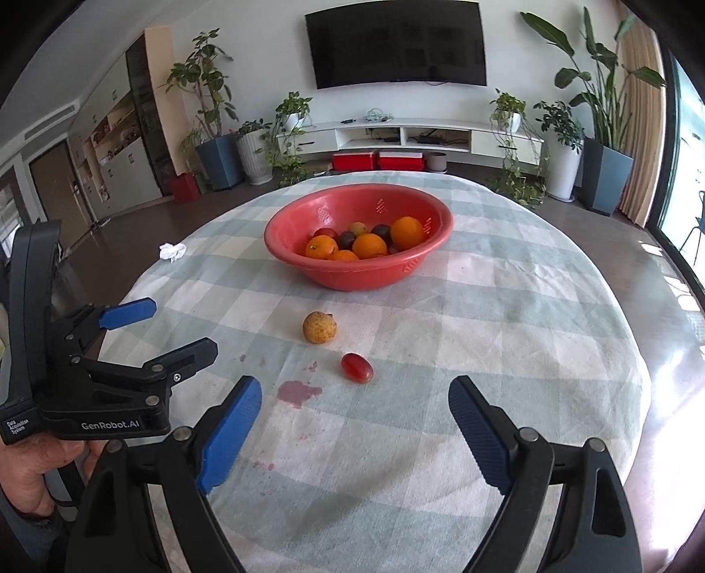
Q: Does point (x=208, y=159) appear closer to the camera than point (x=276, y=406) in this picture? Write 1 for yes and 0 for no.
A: 0
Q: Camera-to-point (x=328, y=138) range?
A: 1.765 metres
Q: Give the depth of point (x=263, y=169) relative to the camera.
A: 2.054 metres
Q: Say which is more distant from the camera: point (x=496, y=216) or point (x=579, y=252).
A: point (x=496, y=216)
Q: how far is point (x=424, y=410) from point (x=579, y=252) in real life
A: 0.330 metres
